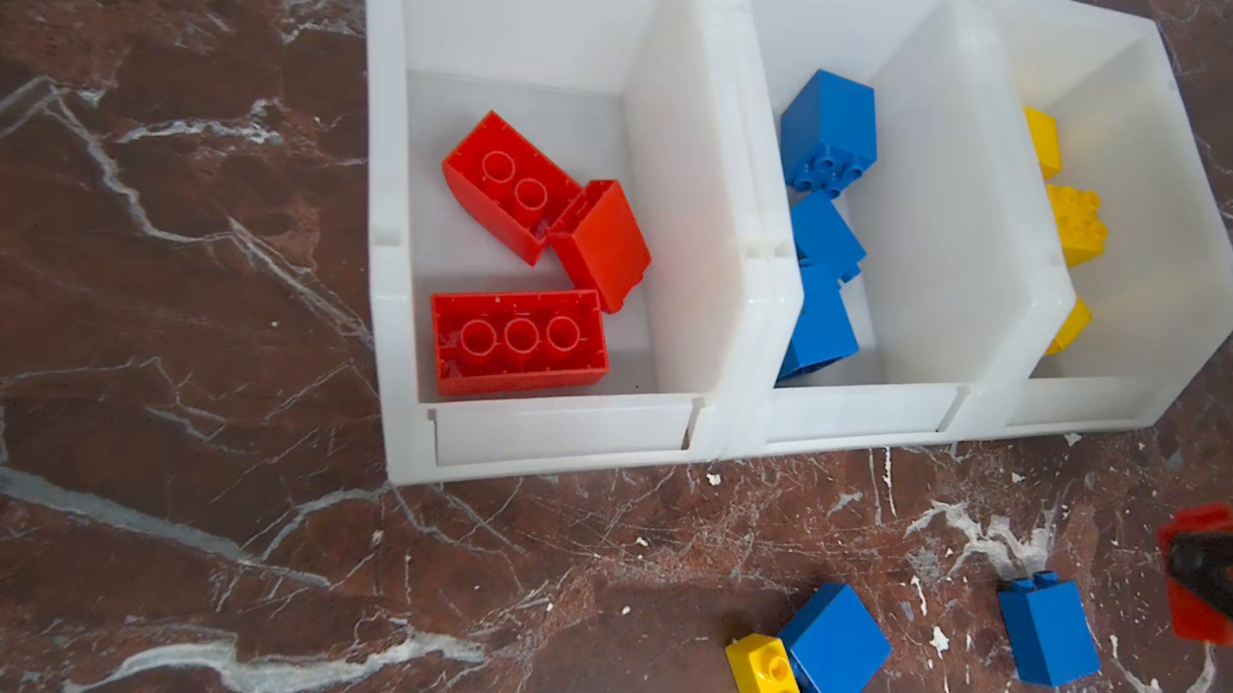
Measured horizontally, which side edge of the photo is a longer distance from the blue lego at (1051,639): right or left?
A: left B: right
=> A
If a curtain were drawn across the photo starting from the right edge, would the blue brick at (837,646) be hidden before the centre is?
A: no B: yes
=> B
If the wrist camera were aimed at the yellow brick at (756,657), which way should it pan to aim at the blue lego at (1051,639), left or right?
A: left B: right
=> B
